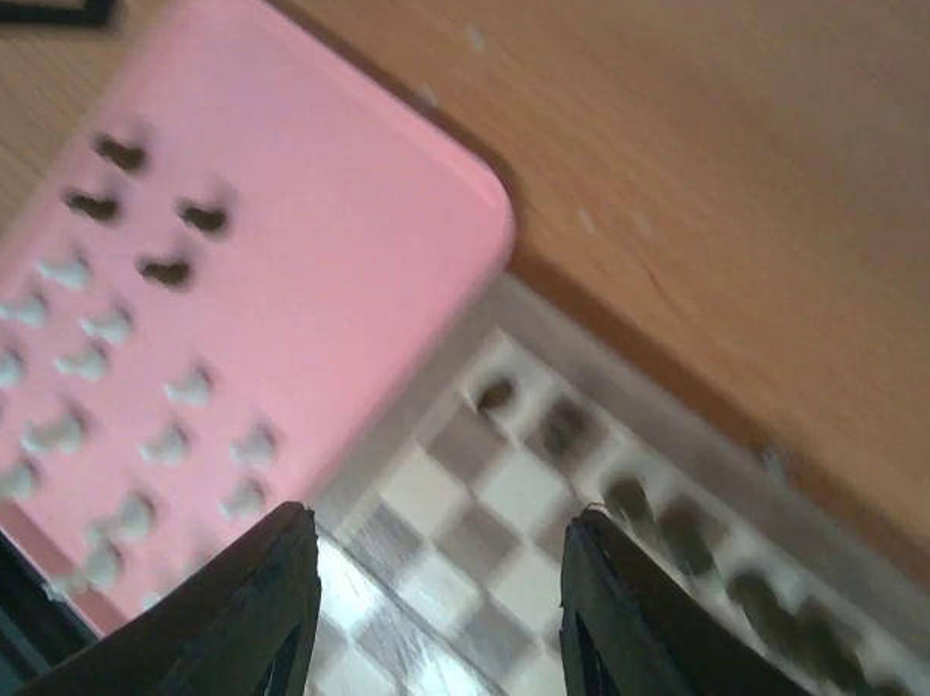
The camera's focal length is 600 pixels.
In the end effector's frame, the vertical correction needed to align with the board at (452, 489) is 106 mm down.
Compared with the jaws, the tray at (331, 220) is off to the left.
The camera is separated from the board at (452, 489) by 262 mm.
